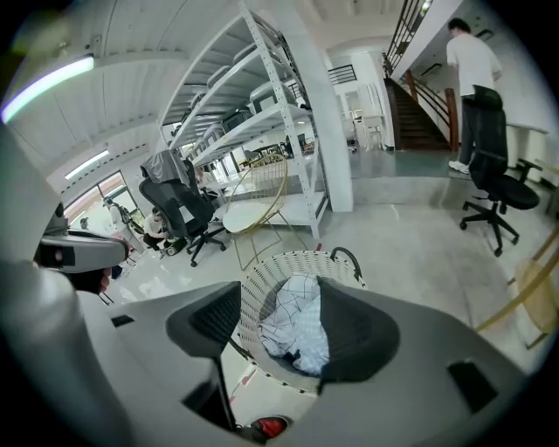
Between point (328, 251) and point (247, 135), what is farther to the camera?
point (247, 135)

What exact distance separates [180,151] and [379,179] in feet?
8.923

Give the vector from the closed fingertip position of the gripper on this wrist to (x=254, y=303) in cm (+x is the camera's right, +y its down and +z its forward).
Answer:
(-8.7, 24.7, 32.7)

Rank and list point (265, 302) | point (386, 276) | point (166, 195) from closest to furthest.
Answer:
point (265, 302) < point (386, 276) < point (166, 195)

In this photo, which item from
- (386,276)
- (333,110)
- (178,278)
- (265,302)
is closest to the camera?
(265,302)

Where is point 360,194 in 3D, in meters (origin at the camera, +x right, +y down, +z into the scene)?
(0.843, -0.289, 1.251)

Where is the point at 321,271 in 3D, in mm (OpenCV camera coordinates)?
(159, 194, 475)

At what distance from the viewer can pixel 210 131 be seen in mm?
1123

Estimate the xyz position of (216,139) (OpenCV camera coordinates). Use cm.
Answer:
(-65.9, -84.9, 114.7)

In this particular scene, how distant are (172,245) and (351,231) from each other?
2.269 meters

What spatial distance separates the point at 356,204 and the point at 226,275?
1486 mm

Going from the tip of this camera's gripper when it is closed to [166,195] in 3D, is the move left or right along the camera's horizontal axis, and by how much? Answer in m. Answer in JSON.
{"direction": "left", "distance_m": 0.989}

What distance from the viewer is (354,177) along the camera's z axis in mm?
1240

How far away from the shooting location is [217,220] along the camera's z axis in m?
1.490

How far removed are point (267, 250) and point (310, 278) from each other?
2.411 feet

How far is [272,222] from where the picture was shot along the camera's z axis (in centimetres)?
127.2

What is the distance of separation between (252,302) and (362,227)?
1027mm

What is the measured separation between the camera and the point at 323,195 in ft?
4.552

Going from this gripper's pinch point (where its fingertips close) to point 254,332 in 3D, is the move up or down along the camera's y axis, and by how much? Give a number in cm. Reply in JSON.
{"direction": "down", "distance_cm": 29.2}

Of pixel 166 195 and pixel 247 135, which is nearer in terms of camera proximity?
pixel 166 195

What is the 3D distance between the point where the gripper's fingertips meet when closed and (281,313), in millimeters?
435

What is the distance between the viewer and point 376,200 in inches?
47.19

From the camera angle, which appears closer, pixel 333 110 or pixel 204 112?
pixel 333 110

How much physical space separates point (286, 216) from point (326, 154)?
666 millimetres

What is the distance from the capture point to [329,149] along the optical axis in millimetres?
1032

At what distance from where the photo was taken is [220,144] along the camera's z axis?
1.004m

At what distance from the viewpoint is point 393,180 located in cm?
100.9
